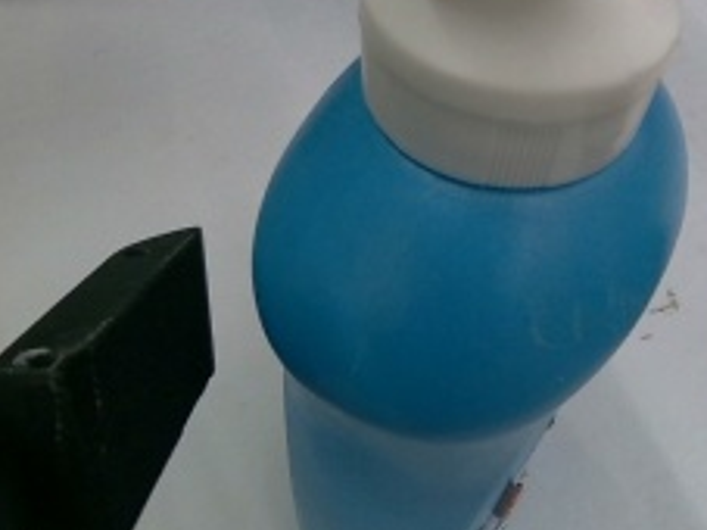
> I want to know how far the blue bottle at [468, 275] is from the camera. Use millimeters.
70 mm.
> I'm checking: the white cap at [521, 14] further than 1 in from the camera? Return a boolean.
True
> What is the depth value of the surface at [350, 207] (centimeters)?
7.5 cm.
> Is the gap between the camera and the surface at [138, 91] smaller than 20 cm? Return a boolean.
False
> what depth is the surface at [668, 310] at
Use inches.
10.2 in.
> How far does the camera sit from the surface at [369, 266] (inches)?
2.9 in.
